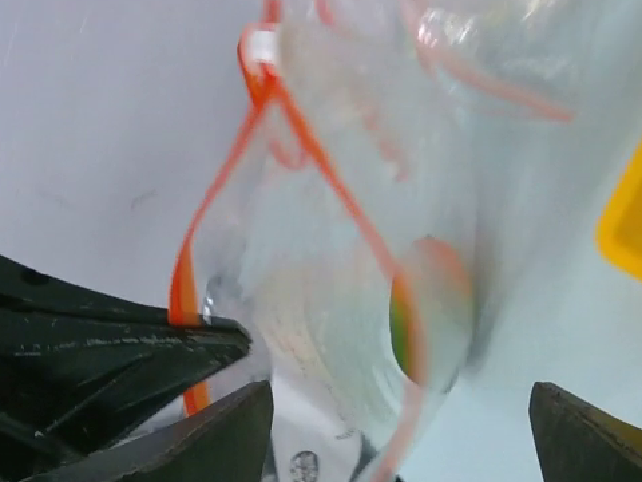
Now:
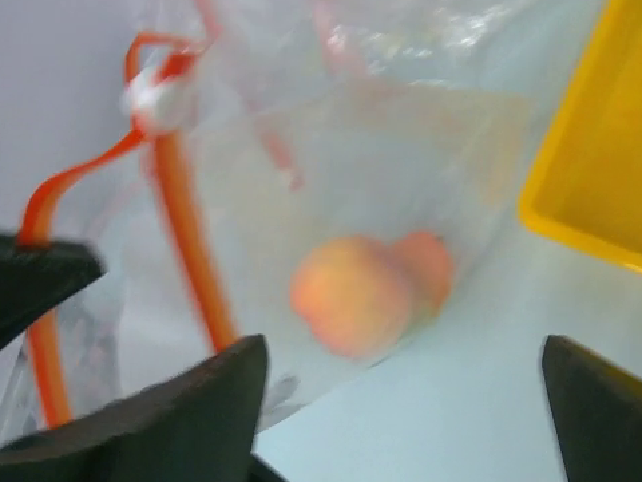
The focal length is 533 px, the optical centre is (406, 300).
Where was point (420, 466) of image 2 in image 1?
[512, 435]
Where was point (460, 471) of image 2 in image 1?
hidden
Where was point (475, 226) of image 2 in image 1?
[579, 181]
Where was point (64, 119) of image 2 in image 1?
[205, 77]
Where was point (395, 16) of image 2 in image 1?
out of view
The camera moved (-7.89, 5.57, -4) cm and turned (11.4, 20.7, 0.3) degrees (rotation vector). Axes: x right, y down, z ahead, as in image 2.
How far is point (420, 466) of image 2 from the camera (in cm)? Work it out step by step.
Match in image 1: (512, 435)
Lens distortion: small
With the camera's turn undone = (512, 435) rotated by (-11.4, -20.7, -0.3) degrees = (318, 555)
Parallax in x = 318 - 420 = -102 px
Pixels from centre = 318 - 406 = -88 px
Depth = (focal length * move right - pixels from centre * move ahead) / parallax = (533 * (-7.89) - (-88) * (-4)) / (-102) = (-4205.37 - 352) / (-102) = -4557.37 / (-102) = 44.7 cm
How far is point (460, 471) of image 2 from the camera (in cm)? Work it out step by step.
Match in image 1: hidden, so can't triangulate
Estimated depth: about 43.5 cm
